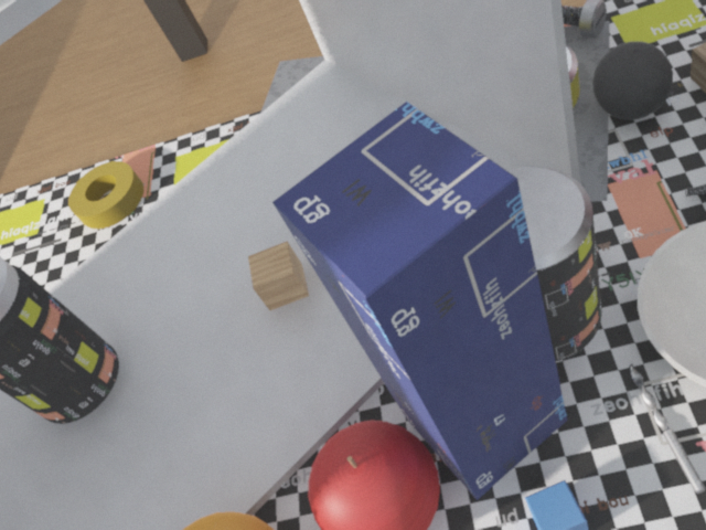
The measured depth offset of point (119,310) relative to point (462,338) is 28.6 cm.
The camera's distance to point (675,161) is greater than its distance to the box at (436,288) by 24.1 cm.
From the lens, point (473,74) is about 52.2 cm away.
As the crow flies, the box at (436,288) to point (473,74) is 28.8 cm.
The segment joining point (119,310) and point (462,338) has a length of 37.1 cm.
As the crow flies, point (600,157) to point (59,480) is 45.7 cm.
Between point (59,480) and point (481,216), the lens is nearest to point (481,216).
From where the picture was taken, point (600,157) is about 54.4 cm away.
